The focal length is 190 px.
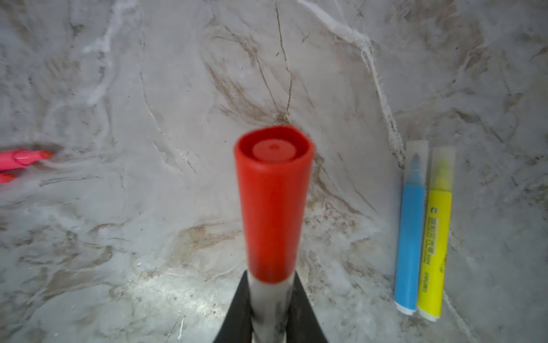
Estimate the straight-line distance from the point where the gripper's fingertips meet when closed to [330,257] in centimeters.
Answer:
9.2

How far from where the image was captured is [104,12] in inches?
7.07

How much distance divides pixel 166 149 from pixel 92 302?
0.141 m

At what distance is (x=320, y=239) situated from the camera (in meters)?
0.168

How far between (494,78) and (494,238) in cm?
13.3

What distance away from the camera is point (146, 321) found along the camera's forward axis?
16.8 centimetres

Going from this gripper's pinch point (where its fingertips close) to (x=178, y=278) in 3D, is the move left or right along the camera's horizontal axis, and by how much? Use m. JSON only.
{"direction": "left", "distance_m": 0.081}

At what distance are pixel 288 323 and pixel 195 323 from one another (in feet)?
0.495

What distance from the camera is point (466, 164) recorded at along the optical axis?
170mm

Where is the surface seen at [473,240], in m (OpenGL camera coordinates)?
(0.178, -0.057, -0.168)

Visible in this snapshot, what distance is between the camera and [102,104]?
0.176 meters

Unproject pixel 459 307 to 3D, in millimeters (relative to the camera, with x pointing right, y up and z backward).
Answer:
(164, -110, -165)

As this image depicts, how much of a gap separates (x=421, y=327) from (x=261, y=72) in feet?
0.826

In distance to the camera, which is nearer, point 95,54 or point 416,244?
point 416,244

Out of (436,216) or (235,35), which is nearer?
(436,216)

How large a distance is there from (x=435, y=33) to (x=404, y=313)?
0.771ft

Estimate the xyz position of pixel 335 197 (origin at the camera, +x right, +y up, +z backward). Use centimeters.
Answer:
(5.8, -2.2, -17.0)

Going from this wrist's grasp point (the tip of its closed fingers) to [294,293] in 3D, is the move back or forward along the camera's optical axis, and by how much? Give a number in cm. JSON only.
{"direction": "back", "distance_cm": 3.0}

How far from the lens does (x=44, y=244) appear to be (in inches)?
6.75

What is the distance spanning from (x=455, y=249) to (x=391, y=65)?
0.532 feet

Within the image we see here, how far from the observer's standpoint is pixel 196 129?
175 mm

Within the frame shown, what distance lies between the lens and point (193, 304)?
168mm

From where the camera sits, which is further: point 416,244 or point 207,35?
point 207,35

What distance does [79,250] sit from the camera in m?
0.171

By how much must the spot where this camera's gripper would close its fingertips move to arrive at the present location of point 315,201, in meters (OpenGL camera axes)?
(0.040, 0.025, -0.075)
